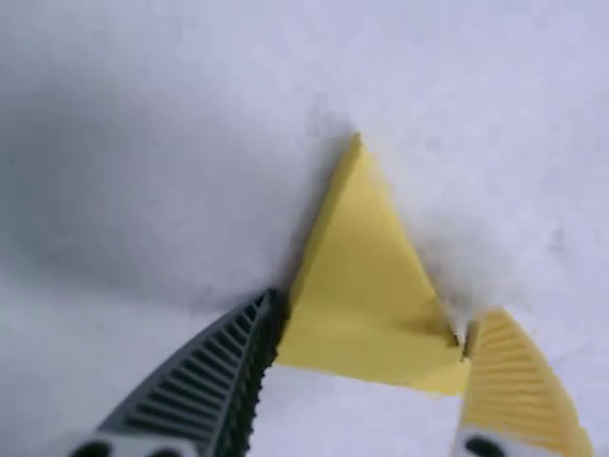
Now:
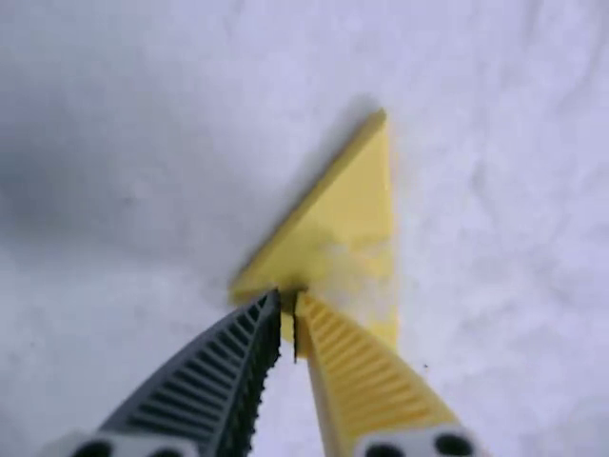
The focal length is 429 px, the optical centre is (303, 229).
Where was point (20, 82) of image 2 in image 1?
[107, 210]
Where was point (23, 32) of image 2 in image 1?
[107, 170]
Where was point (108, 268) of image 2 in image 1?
hidden
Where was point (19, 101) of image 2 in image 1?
[107, 225]
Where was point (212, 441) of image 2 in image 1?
on the gripper
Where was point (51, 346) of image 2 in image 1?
hidden
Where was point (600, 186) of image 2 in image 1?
out of view
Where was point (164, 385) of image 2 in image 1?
on the gripper
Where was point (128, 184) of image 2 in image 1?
[210, 279]
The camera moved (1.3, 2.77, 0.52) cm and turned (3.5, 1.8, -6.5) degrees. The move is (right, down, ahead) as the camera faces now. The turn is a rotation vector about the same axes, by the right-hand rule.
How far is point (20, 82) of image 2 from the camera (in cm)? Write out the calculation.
In image 1: (107, 210)
Lens distortion: small
Corrected for the turn = (107, 210) rotated by (-3.5, -1.8, 6.5) degrees = (93, 213)
Shift in y = 213 − 82 = 131 px
Pixels from centre = 213 − 229 = -16 px
Depth = (focal length × move down − pixels from centre × move ahead) / shift = (429 × 2.77 − (-16) × 0.52) / 131 = (1188.33 − (-8.32)) / 131 = 1196.65 / 131 = 9.1 cm
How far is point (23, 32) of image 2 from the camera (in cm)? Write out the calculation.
In image 1: (107, 170)
Lens distortion: small
Corrected for the turn = (107, 170) rotated by (-3.5, -1.8, 6.5) degrees = (99, 173)
Shift in y = 173 − 32 = 141 px
Pixels from centre = 173 − 229 = -56 px
Depth = (focal length × move down − pixels from centre × move ahead) / shift = (429 × 2.77 − (-56) × 0.52) / 141 = (1188.33 − (-29.12)) / 141 = 1217.45 / 141 = 8.6 cm
